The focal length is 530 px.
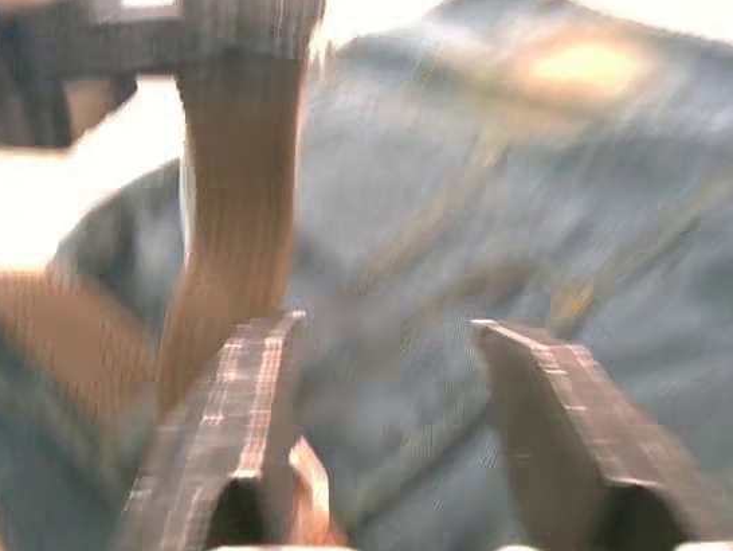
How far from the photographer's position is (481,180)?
0.277 metres

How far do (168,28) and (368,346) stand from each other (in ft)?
0.433

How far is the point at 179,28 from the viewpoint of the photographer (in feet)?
0.370

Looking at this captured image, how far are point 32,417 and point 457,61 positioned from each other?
1.068 ft

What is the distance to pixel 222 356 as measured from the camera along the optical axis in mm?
75

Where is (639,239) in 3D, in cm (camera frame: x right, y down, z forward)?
(12.4, -1.6, 24.1)

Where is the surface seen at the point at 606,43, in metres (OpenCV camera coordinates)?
(0.173, -0.167, 0.380)

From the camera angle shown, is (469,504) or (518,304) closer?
(469,504)

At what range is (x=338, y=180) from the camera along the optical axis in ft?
0.927

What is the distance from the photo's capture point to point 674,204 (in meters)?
0.251

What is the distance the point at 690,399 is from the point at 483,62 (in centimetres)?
26.3

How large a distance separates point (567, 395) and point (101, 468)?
16.7 cm

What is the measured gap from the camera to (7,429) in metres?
0.192

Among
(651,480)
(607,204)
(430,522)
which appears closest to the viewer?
(651,480)

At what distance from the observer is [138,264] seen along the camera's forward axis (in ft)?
0.747

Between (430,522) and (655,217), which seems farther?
(655,217)

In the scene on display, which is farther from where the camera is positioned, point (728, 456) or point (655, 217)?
point (655, 217)

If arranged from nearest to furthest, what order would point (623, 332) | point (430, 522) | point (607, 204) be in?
1. point (430, 522)
2. point (623, 332)
3. point (607, 204)

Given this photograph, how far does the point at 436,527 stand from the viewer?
0.527 feet

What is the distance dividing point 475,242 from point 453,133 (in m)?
0.091

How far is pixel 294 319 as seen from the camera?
0.296ft

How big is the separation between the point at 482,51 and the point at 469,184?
15.5 cm

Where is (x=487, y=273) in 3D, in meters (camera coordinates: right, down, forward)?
(0.053, -0.001, 0.232)
